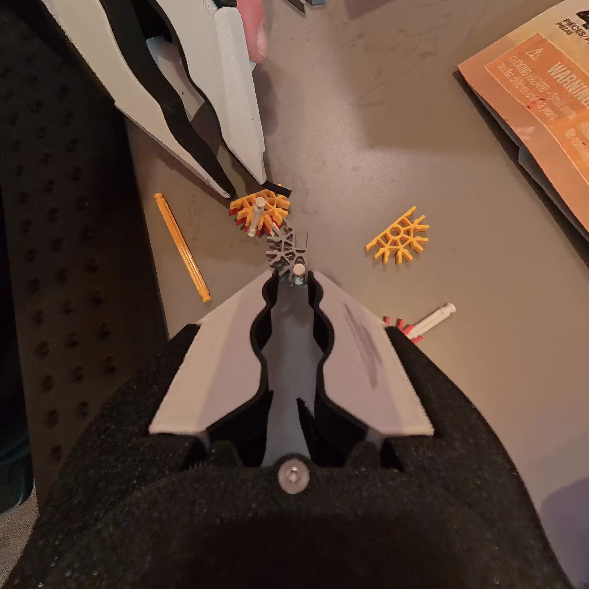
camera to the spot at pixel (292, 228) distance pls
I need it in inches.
6.2
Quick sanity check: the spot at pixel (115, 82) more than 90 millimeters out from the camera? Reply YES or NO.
YES.
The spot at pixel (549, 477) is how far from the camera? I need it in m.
0.138
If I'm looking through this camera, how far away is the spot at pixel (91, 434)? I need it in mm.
61
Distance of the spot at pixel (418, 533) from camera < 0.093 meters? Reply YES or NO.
YES.
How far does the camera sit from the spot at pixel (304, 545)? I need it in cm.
4.2
